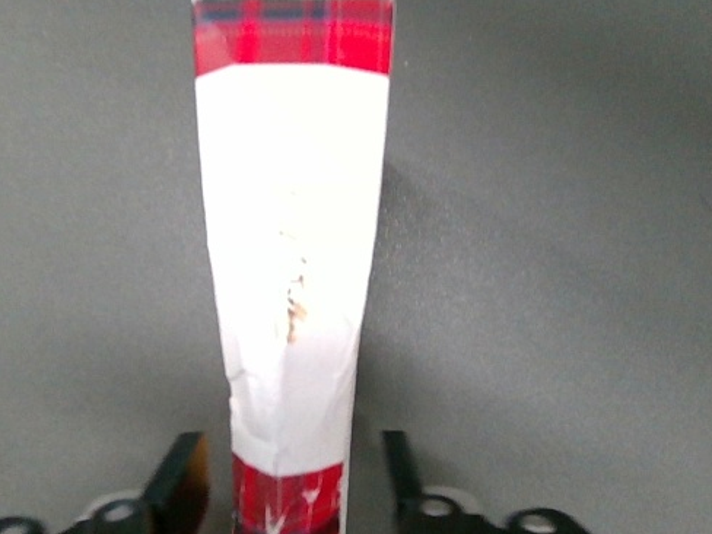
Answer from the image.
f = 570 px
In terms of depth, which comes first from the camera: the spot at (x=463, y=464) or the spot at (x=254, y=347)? the spot at (x=254, y=347)
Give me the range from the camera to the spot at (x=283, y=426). 100 millimeters
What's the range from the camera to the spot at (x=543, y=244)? 212 millimeters
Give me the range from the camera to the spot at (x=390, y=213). 213 millimeters
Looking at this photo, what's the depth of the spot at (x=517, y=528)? 106 millimeters
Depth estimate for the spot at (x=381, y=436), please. 205 millimeters
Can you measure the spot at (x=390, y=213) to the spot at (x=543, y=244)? 57 millimeters
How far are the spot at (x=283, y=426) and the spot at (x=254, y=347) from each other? 15 millimeters
